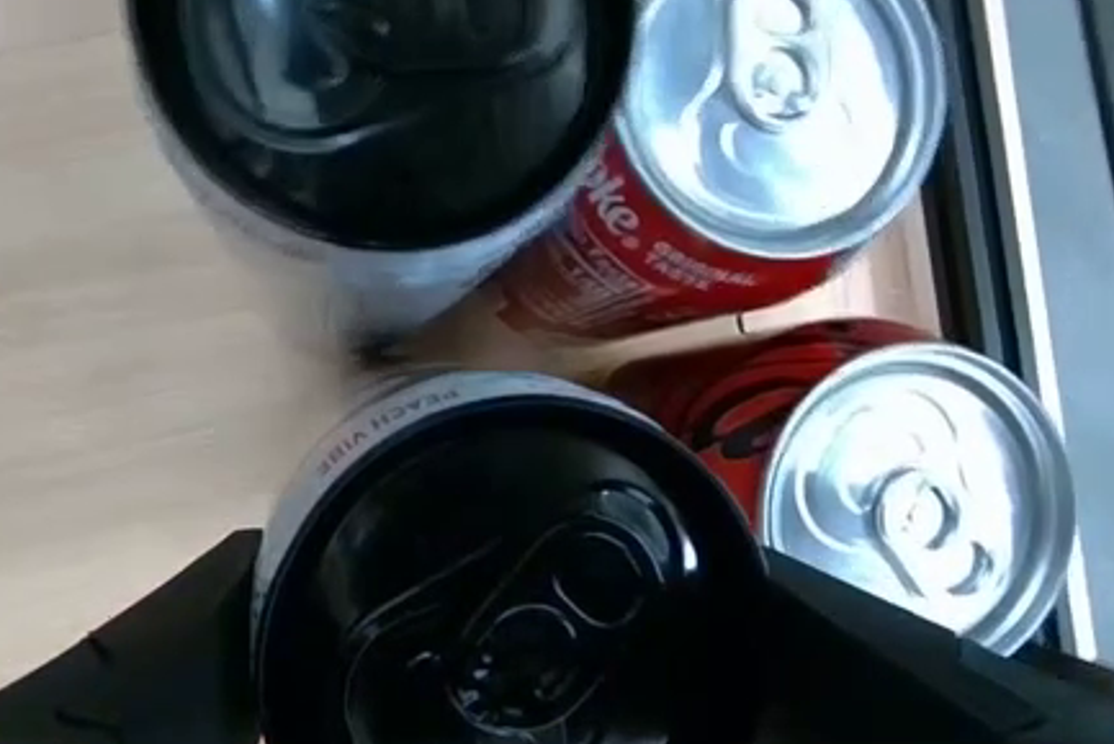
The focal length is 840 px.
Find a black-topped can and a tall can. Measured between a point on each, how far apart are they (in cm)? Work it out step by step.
Black-topped can: at (508, 572), depth ~ 8.7 cm
Tall can: at (382, 91), depth ~ 8.9 cm
Offset in the image plane ~ 5.3 cm
Depth offset = 8.9 - 8.7 = 0.2 cm
Distance = sqrt(offset in the image plane**2 + depth offset**2) = sqrt(5.3**2 + 0.2**2) = 5.3 cm
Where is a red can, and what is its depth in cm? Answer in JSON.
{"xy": [724, 392], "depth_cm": 14.3}
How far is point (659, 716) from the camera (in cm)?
8.9
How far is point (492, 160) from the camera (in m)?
0.09
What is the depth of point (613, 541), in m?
0.09
